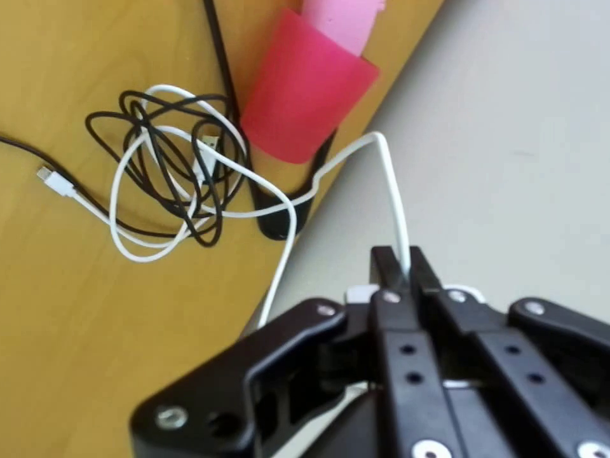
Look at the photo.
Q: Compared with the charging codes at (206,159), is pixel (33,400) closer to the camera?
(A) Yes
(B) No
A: (B)
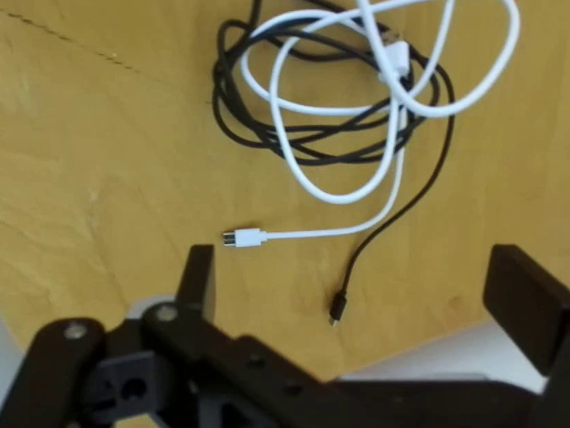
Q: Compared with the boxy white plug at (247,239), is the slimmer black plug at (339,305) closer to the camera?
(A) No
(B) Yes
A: (A)
